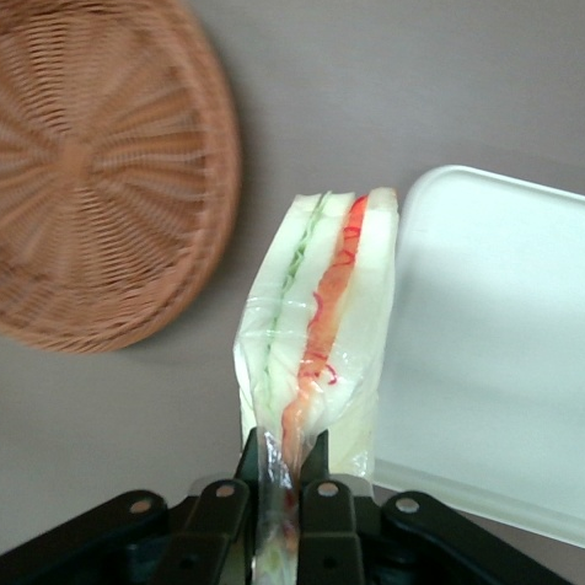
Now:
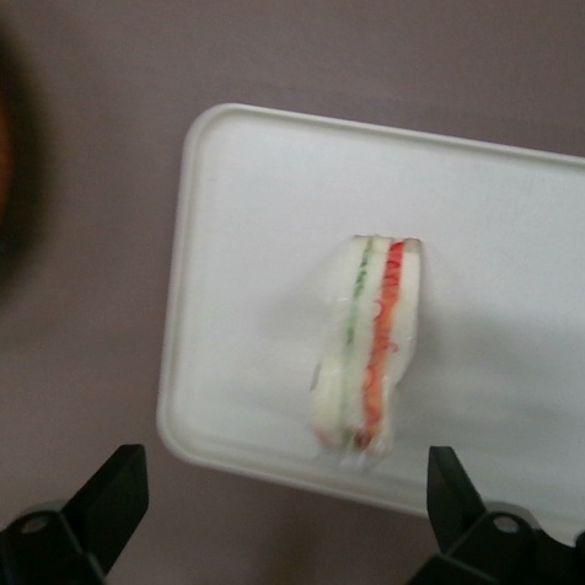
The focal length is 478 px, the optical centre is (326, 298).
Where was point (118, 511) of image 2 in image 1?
on the gripper
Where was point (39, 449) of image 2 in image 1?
[212, 457]
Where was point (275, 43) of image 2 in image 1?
[508, 110]
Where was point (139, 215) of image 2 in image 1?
hidden
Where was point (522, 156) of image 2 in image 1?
out of view
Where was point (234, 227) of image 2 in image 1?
[438, 278]
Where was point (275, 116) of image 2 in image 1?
[498, 179]
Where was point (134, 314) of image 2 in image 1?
hidden
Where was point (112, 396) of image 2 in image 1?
hidden
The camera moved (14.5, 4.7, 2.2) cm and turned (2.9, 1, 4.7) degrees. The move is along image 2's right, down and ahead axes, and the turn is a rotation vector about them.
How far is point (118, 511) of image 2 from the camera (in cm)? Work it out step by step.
Same point in image 1: it moves with the camera, so can't triangulate
Depth ≈ 12.8 cm
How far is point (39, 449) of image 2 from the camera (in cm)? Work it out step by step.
Same point in image 1: (212, 457)
Lens distortion: small
With the camera's turn undone = (212, 457) rotated by (-2.9, -1, -4.7) degrees = (216, 494)
Parallax in x = 216 − 39 = 177 px
Pixels from centre = 216 − 326 = -110 px
Depth = (focal length × move right − pixels from centre × move ahead) ÷ parallax = (478 × 14.5 − (-110) × 2.2) ÷ 177 = (6931 − (-242)) ÷ 177 = 7173 ÷ 177 = 40.5 cm
